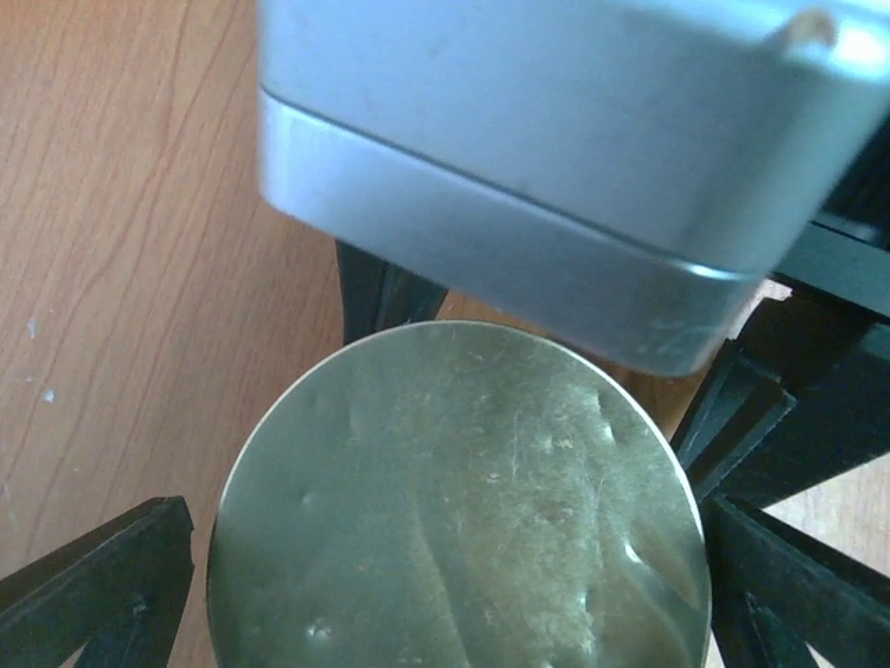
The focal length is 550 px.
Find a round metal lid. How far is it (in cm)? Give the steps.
Position in the image: (455, 497)
Edges: (223, 494), (690, 494)
Span in the image = 690 - 223 = 467 px
Physical span ~ 7.8 cm
Distance from the camera = focal length * physical span / span in the image = 550 * 7.8 / 467 = 9.2 cm
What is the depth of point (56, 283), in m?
0.183
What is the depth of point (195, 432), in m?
0.168
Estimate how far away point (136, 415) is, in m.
0.170
